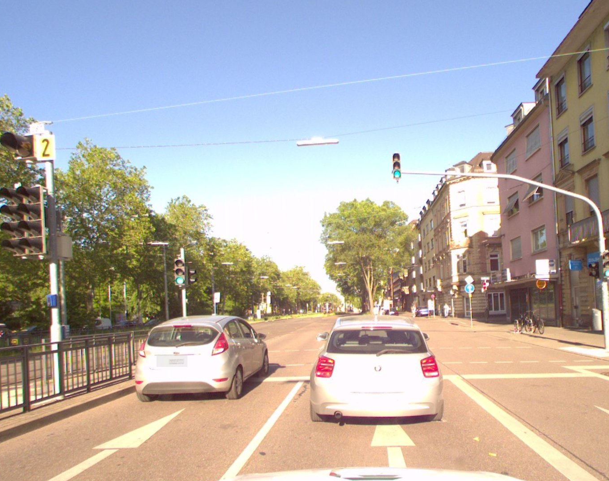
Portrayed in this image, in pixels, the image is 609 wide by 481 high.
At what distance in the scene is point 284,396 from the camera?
24.0 feet

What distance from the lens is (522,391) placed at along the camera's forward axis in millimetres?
6915

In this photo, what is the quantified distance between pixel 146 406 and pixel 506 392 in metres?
6.06

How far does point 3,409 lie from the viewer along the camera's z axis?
21.8 ft

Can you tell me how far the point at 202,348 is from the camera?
6.82 meters

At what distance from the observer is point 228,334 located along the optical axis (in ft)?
27.2

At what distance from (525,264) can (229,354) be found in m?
26.2

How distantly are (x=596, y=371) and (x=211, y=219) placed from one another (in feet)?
193

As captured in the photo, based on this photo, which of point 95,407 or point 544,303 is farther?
point 544,303

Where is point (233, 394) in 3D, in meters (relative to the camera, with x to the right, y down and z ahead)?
(-1.15, 2.49, 6.99)

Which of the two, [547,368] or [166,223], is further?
[166,223]

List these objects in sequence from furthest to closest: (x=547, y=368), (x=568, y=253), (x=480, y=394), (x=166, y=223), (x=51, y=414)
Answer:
1. (x=166, y=223)
2. (x=568, y=253)
3. (x=547, y=368)
4. (x=480, y=394)
5. (x=51, y=414)

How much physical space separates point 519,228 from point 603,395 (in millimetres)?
24743

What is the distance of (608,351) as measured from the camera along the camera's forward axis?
11.6 metres

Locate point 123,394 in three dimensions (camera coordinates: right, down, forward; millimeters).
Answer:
(-2797, 2402, 6899)

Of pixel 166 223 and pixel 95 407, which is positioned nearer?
pixel 95 407

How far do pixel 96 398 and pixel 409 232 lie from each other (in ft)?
199

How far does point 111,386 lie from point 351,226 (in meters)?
55.7

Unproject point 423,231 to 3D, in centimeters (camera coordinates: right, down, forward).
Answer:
(2008, -147, 7163)

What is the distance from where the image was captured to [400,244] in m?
62.2

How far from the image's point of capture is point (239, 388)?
774 centimetres

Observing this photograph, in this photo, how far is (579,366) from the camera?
9419mm

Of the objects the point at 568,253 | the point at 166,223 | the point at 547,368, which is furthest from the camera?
the point at 166,223
